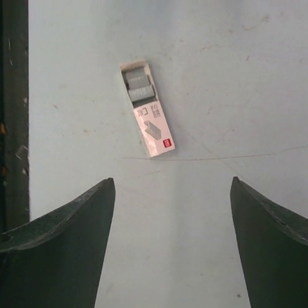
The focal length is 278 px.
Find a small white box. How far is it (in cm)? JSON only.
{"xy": [156, 131], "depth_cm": 29.0}
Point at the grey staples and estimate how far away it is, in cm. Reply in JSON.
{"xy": [136, 86], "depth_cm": 29.7}
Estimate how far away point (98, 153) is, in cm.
29.7
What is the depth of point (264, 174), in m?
0.349
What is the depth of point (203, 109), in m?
0.324
